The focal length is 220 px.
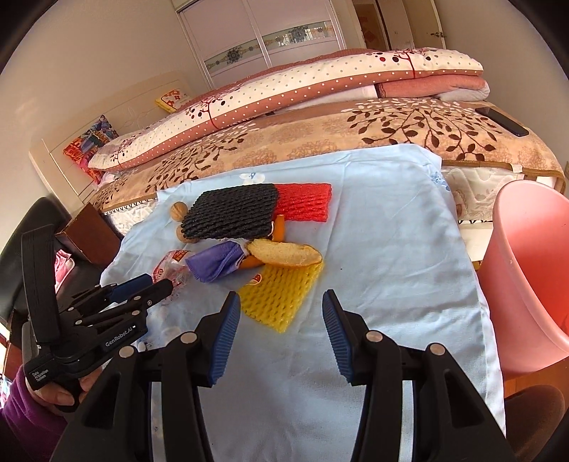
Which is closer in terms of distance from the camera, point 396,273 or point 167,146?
point 396,273

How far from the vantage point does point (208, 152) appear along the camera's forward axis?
526mm

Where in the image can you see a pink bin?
(533, 270)

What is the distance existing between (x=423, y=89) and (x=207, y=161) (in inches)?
23.86

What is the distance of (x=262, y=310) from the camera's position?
0.17 meters

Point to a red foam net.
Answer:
(304, 203)

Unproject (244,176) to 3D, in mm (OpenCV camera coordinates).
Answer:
(-64, -108, 351)

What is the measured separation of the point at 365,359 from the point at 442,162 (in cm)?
39.0

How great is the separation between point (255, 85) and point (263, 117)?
0.11 meters

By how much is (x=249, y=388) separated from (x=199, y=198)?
0.685 feet

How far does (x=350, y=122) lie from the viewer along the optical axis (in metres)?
0.39

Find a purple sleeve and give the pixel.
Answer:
(21, 402)

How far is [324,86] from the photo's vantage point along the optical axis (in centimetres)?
45.9

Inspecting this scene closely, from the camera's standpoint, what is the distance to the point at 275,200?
219 mm

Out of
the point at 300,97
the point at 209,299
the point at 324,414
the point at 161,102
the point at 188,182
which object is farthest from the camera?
the point at 161,102

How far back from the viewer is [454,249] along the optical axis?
156 millimetres

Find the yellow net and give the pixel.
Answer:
(281,295)

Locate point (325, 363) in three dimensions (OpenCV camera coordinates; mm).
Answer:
(31, 89, 141)

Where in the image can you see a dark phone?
[503,123]

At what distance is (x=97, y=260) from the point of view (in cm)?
66.6

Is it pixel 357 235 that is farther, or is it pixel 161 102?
pixel 161 102

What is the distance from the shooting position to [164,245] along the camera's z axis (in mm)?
315
